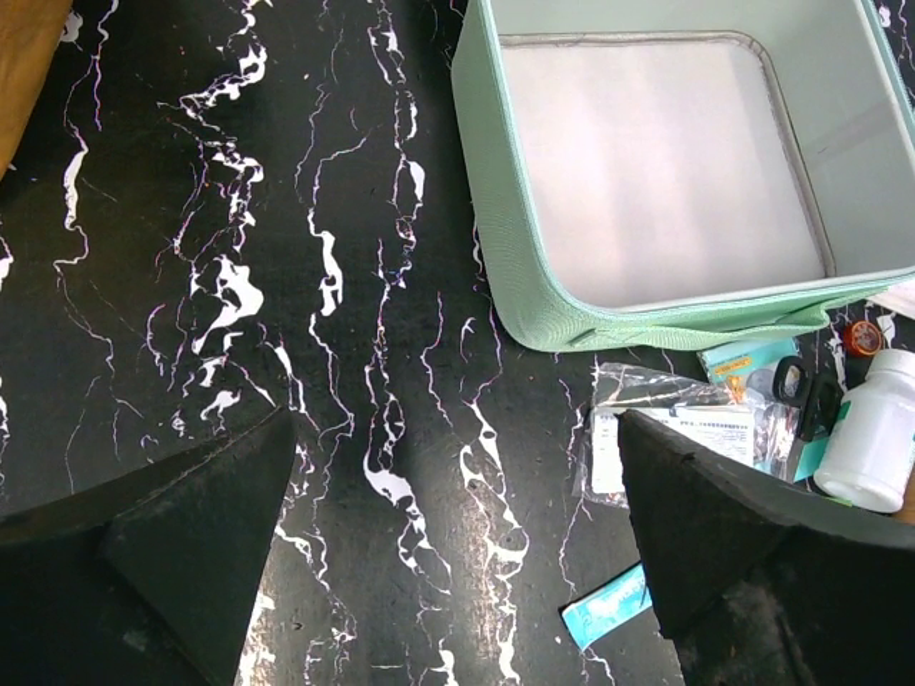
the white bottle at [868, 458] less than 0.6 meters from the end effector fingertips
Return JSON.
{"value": true}

